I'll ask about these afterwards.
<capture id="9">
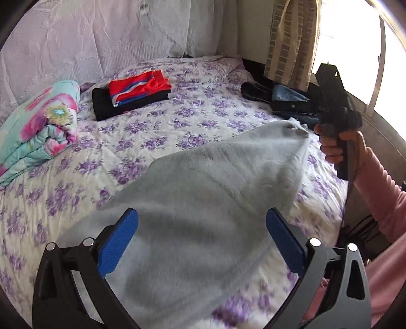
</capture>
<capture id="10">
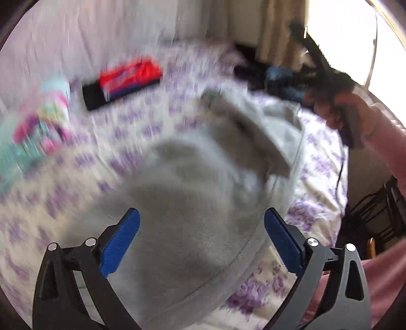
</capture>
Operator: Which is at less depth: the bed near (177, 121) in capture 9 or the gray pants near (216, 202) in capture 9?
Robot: gray pants
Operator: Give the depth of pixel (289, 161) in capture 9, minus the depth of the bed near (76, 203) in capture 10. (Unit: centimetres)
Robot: 13.8
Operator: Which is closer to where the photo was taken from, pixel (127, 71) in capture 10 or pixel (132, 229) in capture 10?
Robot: pixel (132, 229) in capture 10
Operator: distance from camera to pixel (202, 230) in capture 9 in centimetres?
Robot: 19.8
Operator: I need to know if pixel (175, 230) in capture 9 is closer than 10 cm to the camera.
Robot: No.
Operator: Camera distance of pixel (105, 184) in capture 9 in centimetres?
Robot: 23.7
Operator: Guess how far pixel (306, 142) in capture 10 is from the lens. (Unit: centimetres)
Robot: 34.4
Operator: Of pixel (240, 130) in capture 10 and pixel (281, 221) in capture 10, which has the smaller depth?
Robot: pixel (281, 221) in capture 10
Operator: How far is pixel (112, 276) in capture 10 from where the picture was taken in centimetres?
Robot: 12.3
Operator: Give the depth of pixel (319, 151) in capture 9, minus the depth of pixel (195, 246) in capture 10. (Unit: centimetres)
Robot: 23.1
